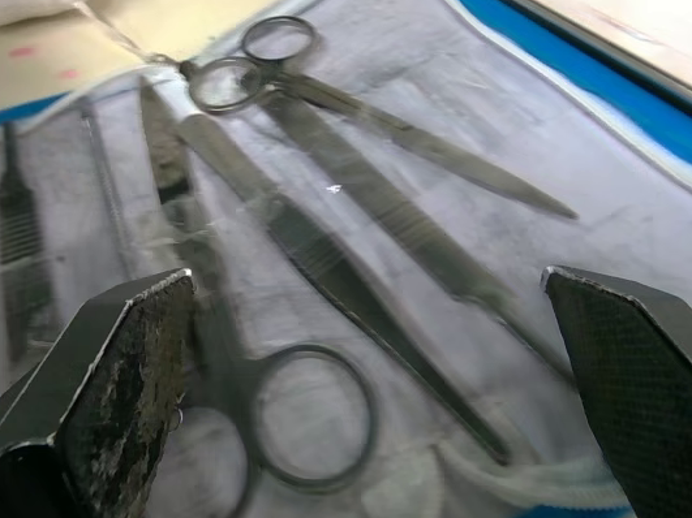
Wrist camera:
Estimate the camera's range to the spot at pixel (x=665, y=266). Give it in millimetres. Just the number.
Answer: 100
Give me the direct distance from the spot at pixel (x=317, y=276) to the spot at pixel (x=378, y=182). Give it in millimetres. Just the number.
Answer: 28
Please compute the straight-line distance between the spot at pixel (x=665, y=266) and the spot at pixel (x=512, y=100). Give it in millimetres. Just the number.
Answer: 55
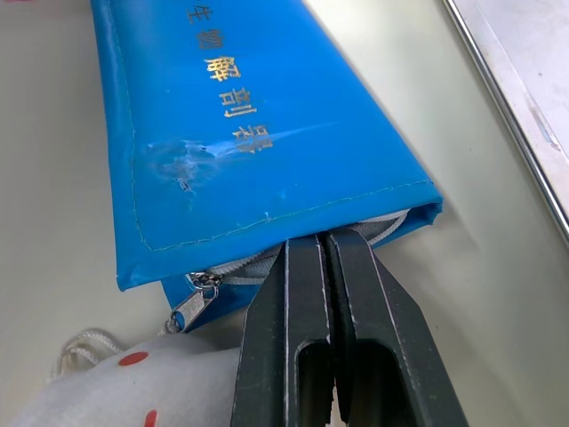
Estimate the camera's range to the spot at pixel (x=515, y=370). Give it in millimetres. Just the number.
Answer: 99
Give me the direct distance from the spot at pixel (x=151, y=374) to the spot at pixel (x=515, y=370). Give it in millimetres. Just the number.
Answer: 98
Please compute the straight-line distance between the spot at pixel (x=200, y=57) and the spot at pixel (x=529, y=224). Give it in millimetres. Just the number.
Answer: 129
